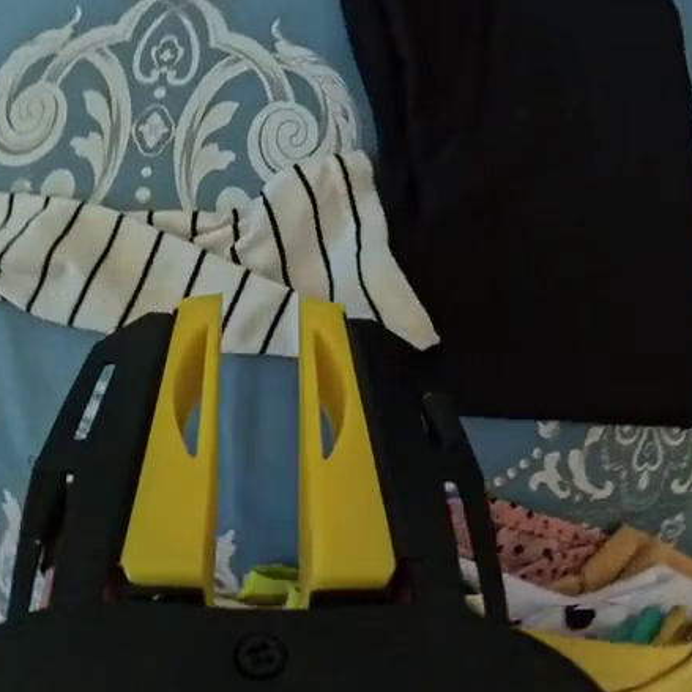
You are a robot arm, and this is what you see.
Q1. I'm wondering how far the spot at x=467, y=347 is from the spot at x=601, y=505.
[1] 8 centimeters
[2] 21 centimeters
[3] 13 centimeters
A1. [2] 21 centimeters

Q2. Any idea how far the spot at x=29, y=84 is from the spot at x=358, y=683?
[1] 36 centimeters
[2] 23 centimeters
A2. [1] 36 centimeters

Q3. How much distance lies between the spot at x=410, y=120 and the spot at x=213, y=68, point to point?
[1] 14 centimeters
[2] 8 centimeters
A3. [1] 14 centimeters

Q4. So is the spot at x=29, y=84 further from the camera than 14 centimeters, would you say?
[1] Yes
[2] No
A4. [1] Yes

Q5. Estimate depth: the spot at x=410, y=120.
[1] 7 centimeters
[2] 25 centimeters
[3] 14 centimeters
[4] 48 centimeters
A5. [2] 25 centimeters

